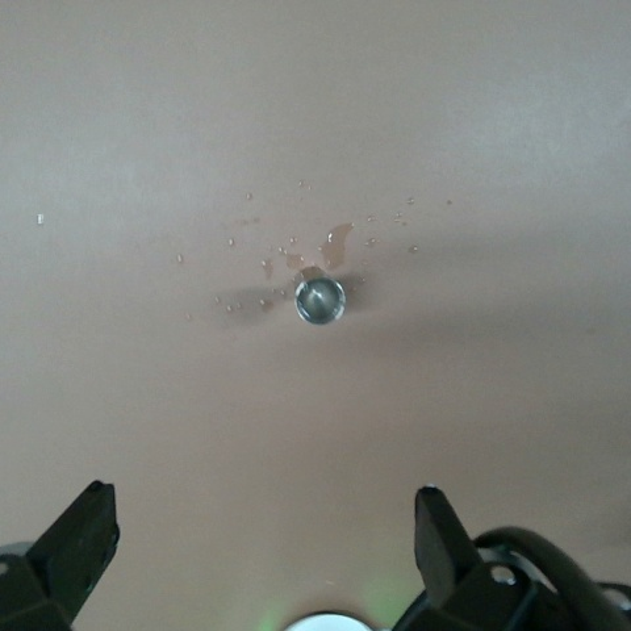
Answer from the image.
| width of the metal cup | 4.9 cm. |
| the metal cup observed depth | 49.6 cm. |
